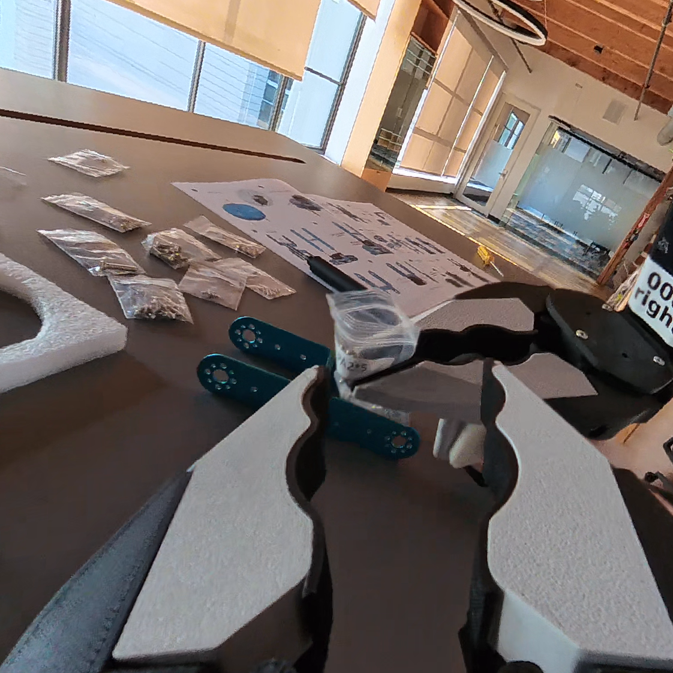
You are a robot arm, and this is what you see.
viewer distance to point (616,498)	75 mm
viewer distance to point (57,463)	206 mm
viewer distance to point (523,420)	99 mm
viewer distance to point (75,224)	404 mm
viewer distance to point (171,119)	839 mm
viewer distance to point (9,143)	497 mm
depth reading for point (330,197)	812 mm
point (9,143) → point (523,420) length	534 mm
